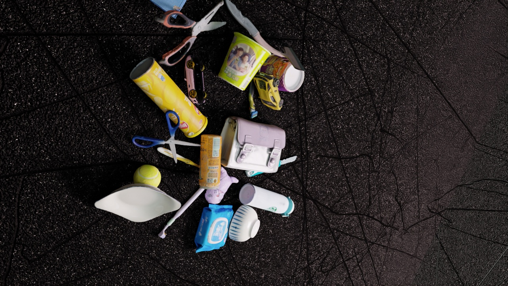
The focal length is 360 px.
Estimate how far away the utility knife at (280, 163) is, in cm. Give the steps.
Opposite edges: (246, 174), (296, 158)
Actual size across the view ≈ 17.6 cm
Apparent size = √((296 − 246)² + (174 − 158)²) = 52 px
Depth = focal length × actual size ÷ apparent size = 360 × 17.6 ÷ 52 = 121.8 cm
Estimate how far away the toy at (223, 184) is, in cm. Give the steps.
Opposite edges: (231, 176), (209, 203)
Actual size across the view ≈ 10.3 cm
Apparent size = √((231 − 209)² + (203 − 176)²) = 35 px
Depth = focal length × actual size ÷ apparent size = 360 × 10.3 ÷ 35 = 105.9 cm
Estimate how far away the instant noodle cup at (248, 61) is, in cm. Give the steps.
Opposite edges: (253, 40), (228, 82)
Actual size across the view ≈ 13.1 cm
Apparent size = √((253 − 228)² + (82 − 40)²) = 49 px
Depth = focal length × actual size ÷ apparent size = 360 × 13.1 ÷ 49 = 96.2 cm
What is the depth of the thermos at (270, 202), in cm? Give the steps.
Opposite edges: (239, 191), (293, 209)
Actual size across the view ≈ 19.0 cm
Apparent size = √((293 − 239)² + (209 − 191)²) = 57 px
Depth = focal length × actual size ÷ apparent size = 360 × 19.0 ÷ 57 = 120.0 cm
